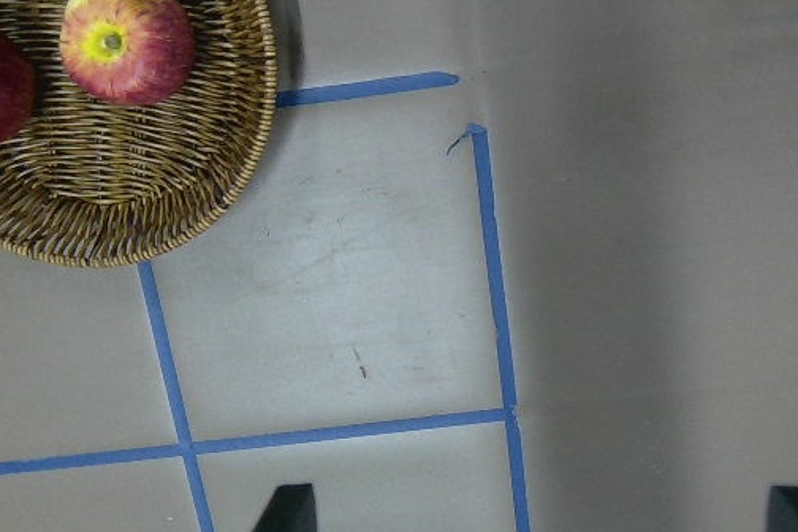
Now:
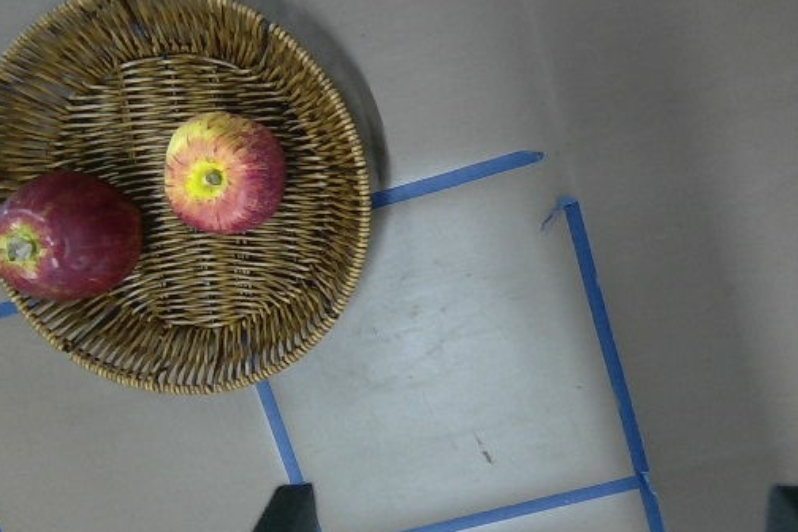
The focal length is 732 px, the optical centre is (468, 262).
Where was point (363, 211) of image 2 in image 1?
[267, 103]
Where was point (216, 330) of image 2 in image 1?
[102, 206]
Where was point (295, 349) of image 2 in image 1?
[180, 234]
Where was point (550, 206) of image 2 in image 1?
[458, 132]
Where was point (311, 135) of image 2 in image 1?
[226, 20]
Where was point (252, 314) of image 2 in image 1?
[142, 196]
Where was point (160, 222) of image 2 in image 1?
[57, 87]
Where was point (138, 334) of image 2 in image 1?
[19, 199]
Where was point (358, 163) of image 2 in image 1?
[268, 53]
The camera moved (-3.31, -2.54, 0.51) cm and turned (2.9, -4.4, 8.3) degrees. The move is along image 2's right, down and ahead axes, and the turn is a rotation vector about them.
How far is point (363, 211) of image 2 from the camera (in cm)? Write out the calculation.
In image 1: (267, 103)
Lens distortion: small
Corrected for the turn = (267, 103) rotated by (-2.9, 4.4, -8.3) degrees = (310, 170)
Disparity in x = 310 - 363 = -53 px
Pixels from centre = 310 - 468 = -158 px
Depth = (focal length * move right - pixels from centre * move ahead) / disparity = (732 * (-3.31) - (-158) * 0.51) / (-53) = (-2422.92 - (-80.58)) / (-53) = -2342.34 / (-53) = 44.2 cm
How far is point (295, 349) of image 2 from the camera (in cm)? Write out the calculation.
In image 1: (180, 234)
Lens distortion: small
Corrected for the turn = (180, 234) rotated by (-2.9, 4.4, -8.3) degrees = (244, 308)
Disparity in x = 244 - 295 = -51 px
Pixels from centre = 244 - 468 = -224 px
Depth = (focal length * move right - pixels from centre * move ahead) / disparity = (732 * (-3.31) - (-224) * 0.51) / (-51) = (-2422.92 - (-114.24)) / (-51) = -2308.68 / (-51) = 45.3 cm
